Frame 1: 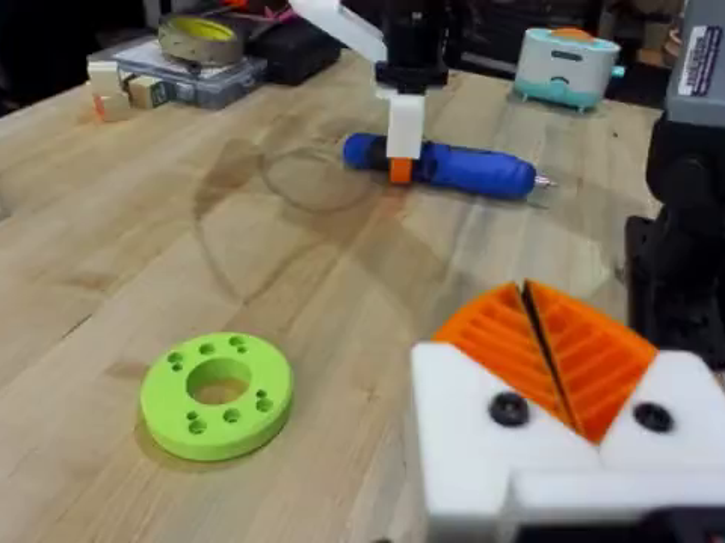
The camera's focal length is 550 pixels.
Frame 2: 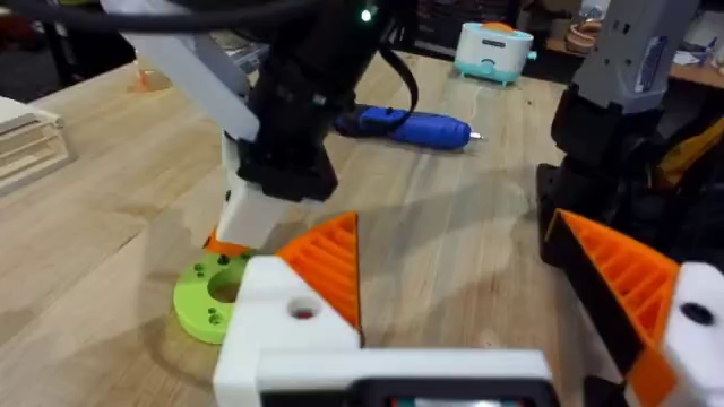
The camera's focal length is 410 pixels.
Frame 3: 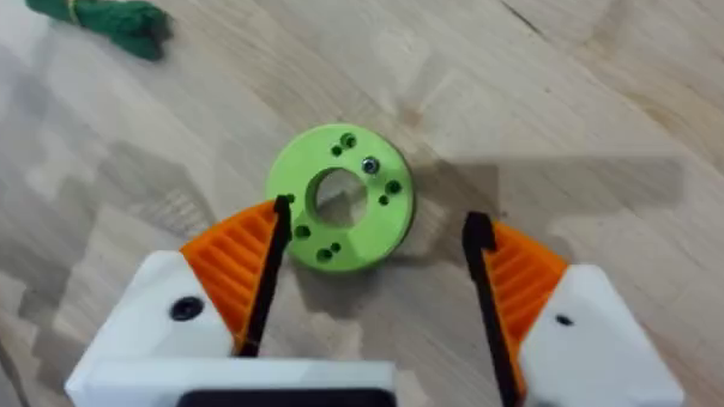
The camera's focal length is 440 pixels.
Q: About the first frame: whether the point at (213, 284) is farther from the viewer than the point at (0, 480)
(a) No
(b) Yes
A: (b)
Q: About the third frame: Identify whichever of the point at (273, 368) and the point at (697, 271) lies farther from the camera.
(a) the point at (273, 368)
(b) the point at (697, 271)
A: (b)
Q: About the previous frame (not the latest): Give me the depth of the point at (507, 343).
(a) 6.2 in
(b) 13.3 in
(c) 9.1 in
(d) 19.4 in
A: (b)
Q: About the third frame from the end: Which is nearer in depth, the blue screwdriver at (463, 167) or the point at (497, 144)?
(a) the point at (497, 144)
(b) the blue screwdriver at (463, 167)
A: (b)
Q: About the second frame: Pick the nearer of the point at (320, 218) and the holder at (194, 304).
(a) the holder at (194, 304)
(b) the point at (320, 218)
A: (a)
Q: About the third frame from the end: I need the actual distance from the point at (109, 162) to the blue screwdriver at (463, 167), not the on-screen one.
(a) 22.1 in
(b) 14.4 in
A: (b)
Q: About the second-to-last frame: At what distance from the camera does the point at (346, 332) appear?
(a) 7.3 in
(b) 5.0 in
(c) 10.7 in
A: (b)
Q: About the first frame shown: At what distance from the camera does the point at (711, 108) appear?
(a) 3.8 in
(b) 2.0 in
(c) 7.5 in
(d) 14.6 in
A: (d)
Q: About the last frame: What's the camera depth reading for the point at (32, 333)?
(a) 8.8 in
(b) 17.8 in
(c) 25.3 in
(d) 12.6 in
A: (d)
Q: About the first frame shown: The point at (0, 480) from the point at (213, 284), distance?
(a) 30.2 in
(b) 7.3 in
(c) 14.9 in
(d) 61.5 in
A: (b)
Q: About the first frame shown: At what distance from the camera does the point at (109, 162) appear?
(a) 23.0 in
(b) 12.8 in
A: (a)
